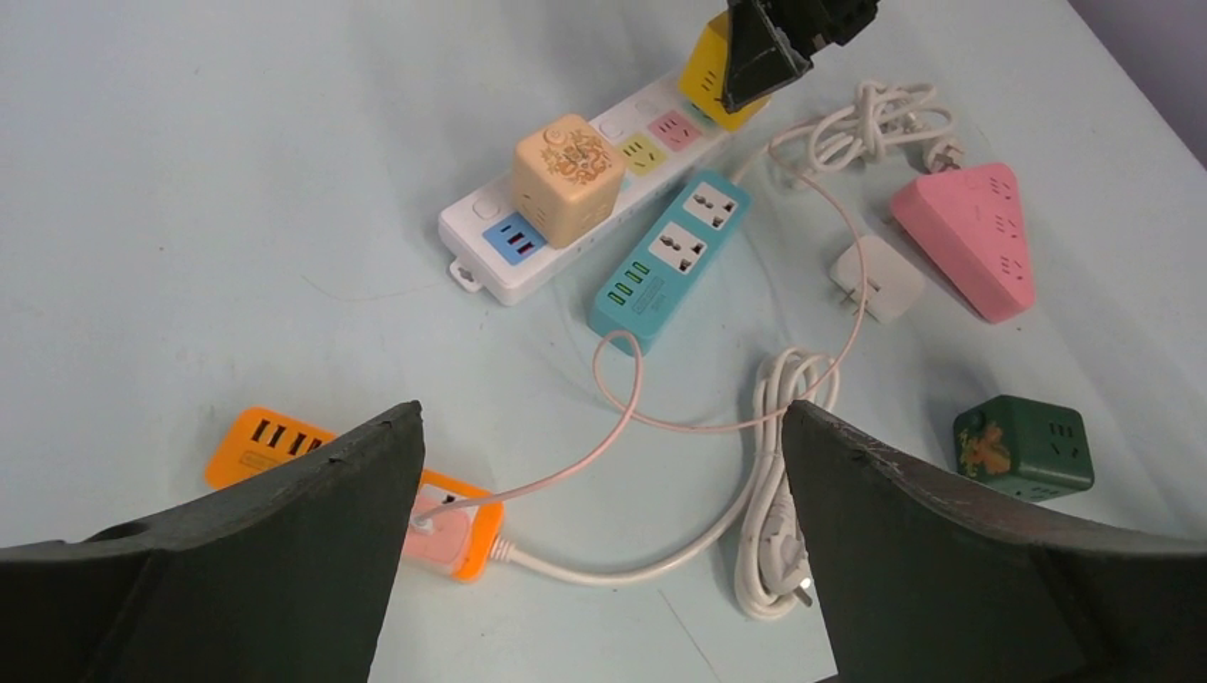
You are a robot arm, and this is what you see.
What is the distance between the yellow cube adapter seen at [702, 78] and the white power strip seen at [668, 138], measured point to point? Answer: Approximately 5.1 cm
is the teal power strip seen at [655, 276] thinner than 2 cm across
Yes or no? Answer: No
From the camera, how far is the teal power strip seen at [655, 276]? Answer: Approximately 42.7 cm
